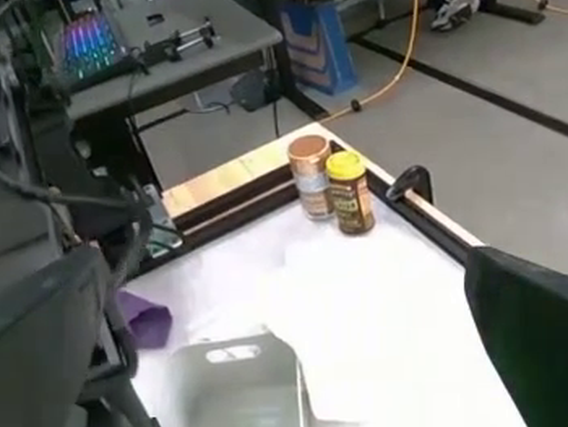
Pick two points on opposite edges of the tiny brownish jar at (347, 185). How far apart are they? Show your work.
Real size ~ 11.7 cm
Opposite edges: (341, 151), (356, 234)
Apparent size = sqrt((356 - 341)**2 + (234 - 151)**2) = 84 px
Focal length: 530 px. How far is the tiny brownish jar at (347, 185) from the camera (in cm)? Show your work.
Distance from the camera = focal length * real size / apparent size = 530 * 11.7 / 84 = 73.8 cm
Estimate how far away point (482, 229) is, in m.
1.846
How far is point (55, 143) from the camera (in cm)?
50.4
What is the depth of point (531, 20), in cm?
304.6
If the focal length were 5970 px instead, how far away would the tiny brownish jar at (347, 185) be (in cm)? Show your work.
Distance from the camera = focal length * real size / apparent size = 5970 * 11.7 / 84 = 831.5 cm
